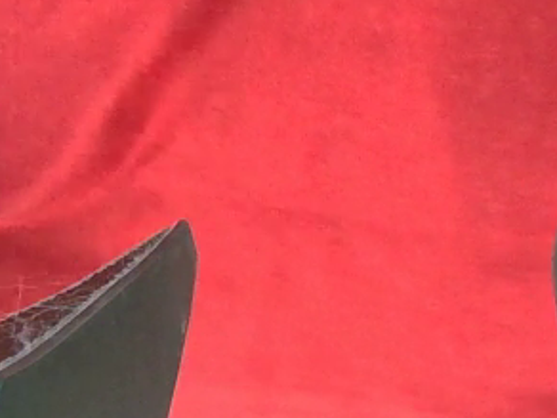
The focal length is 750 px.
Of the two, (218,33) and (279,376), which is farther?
(279,376)

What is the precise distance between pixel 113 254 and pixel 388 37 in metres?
0.133

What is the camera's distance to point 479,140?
9.51 inches

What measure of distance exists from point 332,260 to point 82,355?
0.572 ft

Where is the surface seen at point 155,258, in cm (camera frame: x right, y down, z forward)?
(-2.0, 0.8, 12.9)

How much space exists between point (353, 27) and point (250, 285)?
10.2 centimetres

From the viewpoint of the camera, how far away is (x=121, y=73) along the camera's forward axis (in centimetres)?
27.1

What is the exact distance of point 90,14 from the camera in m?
0.268

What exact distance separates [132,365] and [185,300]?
31mm

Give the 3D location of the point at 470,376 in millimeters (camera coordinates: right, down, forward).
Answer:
(69, 60, 268)

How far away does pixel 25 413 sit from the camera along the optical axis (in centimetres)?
8.6

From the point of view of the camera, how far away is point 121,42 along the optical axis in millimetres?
268

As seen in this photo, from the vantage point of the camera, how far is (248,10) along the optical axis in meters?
0.251

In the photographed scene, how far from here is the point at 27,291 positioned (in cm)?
30.5

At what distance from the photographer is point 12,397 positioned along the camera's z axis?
8.3cm

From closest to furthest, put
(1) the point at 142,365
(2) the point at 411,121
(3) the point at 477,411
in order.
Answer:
1. (1) the point at 142,365
2. (2) the point at 411,121
3. (3) the point at 477,411

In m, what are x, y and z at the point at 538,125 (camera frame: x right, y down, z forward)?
(0.085, -0.027, 0.234)

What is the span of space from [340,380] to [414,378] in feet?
0.091

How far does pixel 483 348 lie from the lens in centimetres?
26.3

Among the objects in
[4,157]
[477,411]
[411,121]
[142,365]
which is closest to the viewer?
[142,365]

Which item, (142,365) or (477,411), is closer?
(142,365)

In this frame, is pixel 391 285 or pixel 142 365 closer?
pixel 142 365

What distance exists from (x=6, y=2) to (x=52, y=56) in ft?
0.082
